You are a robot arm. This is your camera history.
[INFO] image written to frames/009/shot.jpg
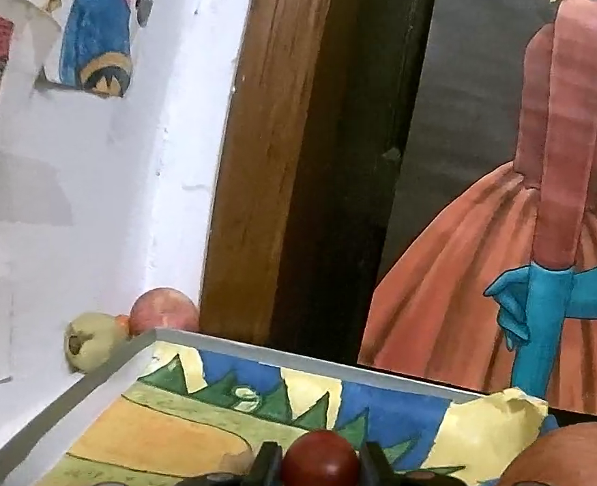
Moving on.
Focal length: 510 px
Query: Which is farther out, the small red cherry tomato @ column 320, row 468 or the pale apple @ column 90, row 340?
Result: the pale apple
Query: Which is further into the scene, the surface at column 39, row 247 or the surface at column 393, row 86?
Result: the surface at column 393, row 86
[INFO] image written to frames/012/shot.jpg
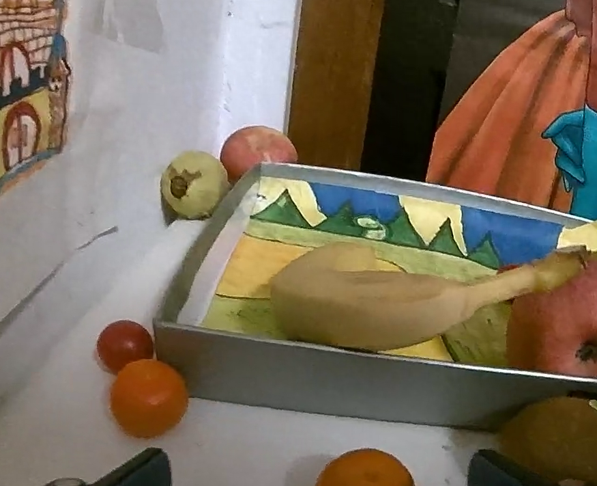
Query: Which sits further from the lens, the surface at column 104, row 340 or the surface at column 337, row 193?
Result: the surface at column 337, row 193
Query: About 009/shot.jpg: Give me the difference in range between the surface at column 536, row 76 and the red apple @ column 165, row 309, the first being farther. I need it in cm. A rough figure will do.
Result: roughly 19 centimetres
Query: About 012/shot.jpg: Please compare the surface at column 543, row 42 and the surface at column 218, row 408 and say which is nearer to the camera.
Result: the surface at column 218, row 408
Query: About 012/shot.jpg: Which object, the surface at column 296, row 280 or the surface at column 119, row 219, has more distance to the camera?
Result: the surface at column 119, row 219
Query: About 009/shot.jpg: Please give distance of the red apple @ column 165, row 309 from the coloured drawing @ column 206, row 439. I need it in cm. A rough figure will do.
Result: roughly 16 centimetres
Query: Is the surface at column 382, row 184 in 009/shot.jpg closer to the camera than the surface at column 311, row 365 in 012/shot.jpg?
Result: no
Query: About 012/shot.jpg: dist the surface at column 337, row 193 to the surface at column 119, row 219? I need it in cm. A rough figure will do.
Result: roughly 19 centimetres
